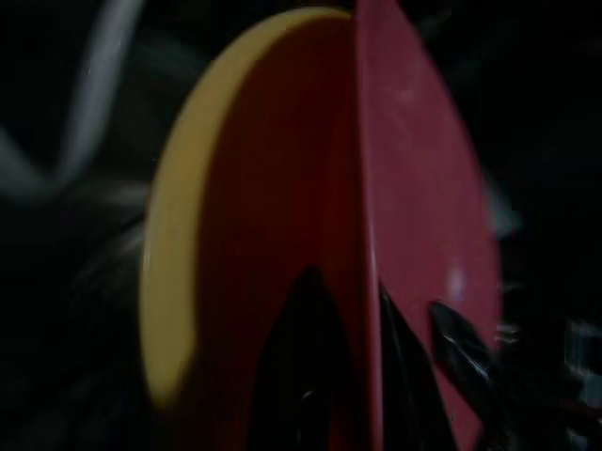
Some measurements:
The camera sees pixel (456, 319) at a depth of 0.173 meters.
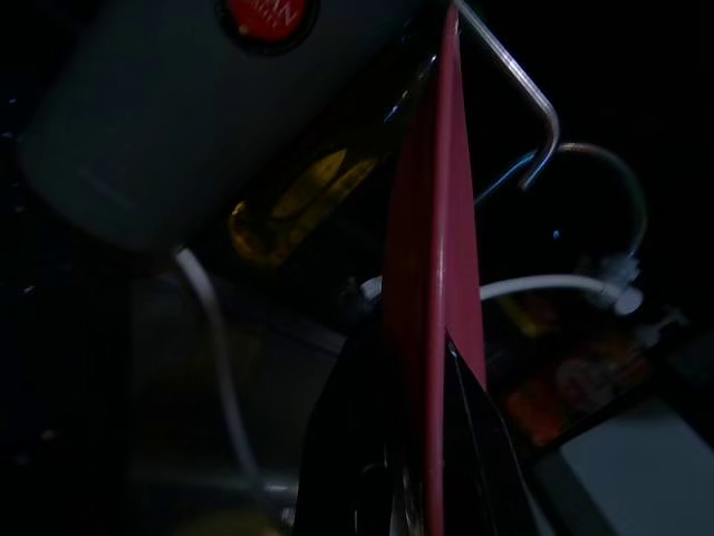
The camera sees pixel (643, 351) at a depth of 0.603 meters.
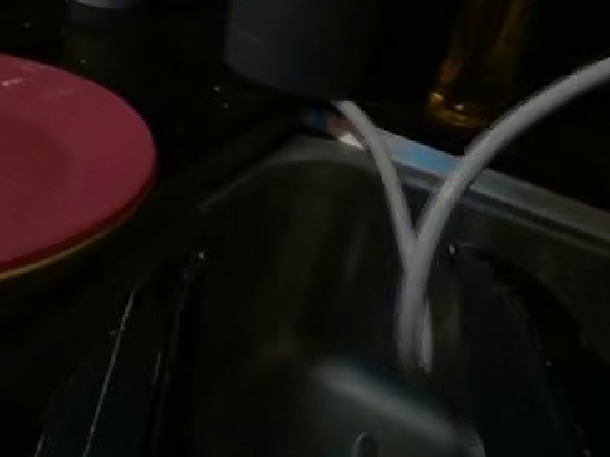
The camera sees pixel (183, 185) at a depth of 0.377 meters.
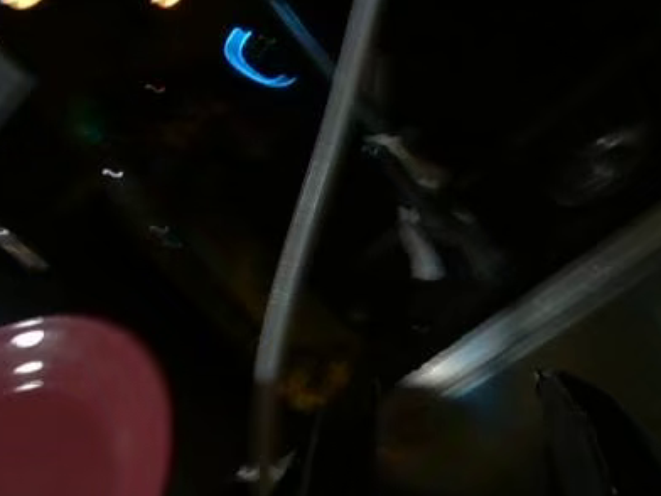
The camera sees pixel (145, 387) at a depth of 0.319 meters.
